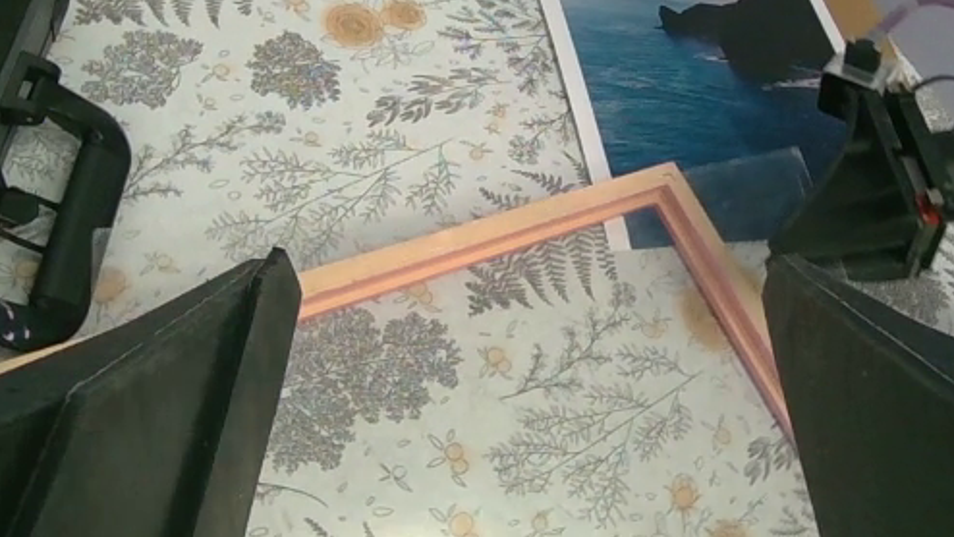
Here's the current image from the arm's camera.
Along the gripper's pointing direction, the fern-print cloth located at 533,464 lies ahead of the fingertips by 8.4 centimetres.
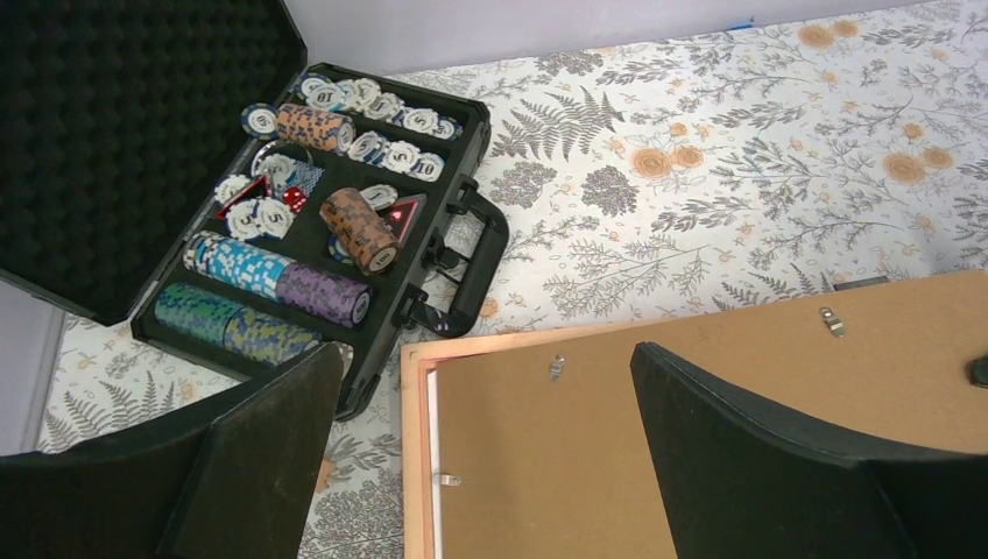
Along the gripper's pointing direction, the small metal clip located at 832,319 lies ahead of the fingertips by 12.6 centimetres.
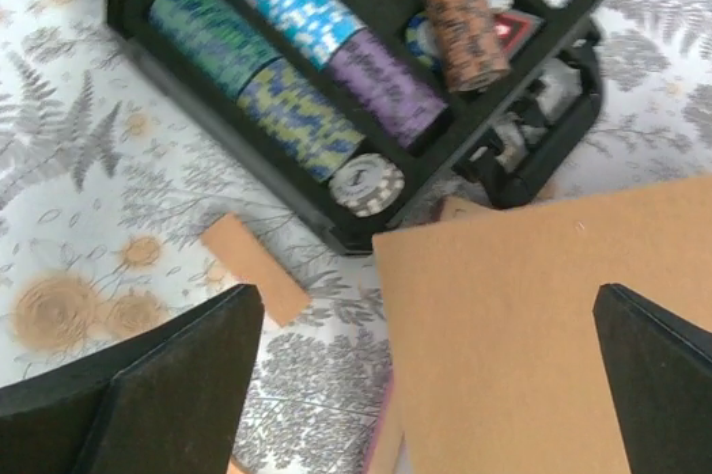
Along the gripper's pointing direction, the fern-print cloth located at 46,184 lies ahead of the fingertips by 15.5 centimetres.
